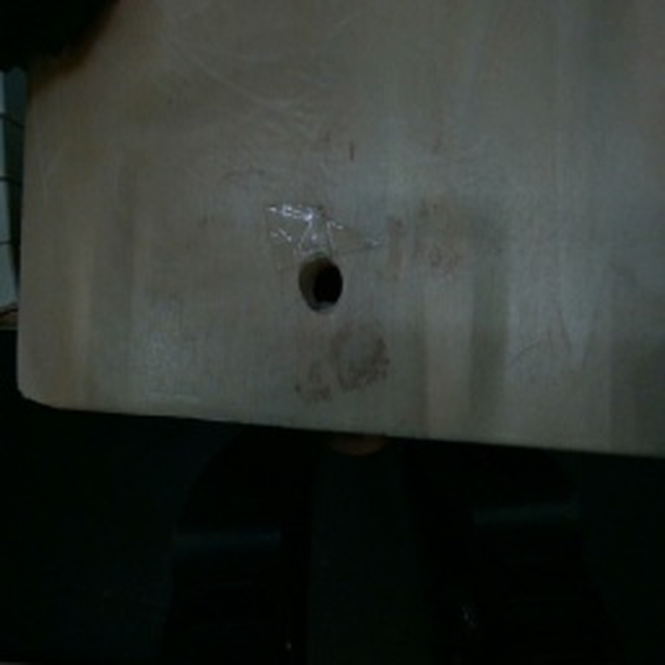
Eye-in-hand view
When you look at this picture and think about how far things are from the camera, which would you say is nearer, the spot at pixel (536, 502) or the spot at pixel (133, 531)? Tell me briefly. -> The spot at pixel (536, 502), I think.
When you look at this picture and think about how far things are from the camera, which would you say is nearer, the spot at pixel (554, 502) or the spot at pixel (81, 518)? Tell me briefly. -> The spot at pixel (554, 502), I think.
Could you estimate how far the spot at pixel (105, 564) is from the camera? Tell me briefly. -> Depth: 18.9 cm.
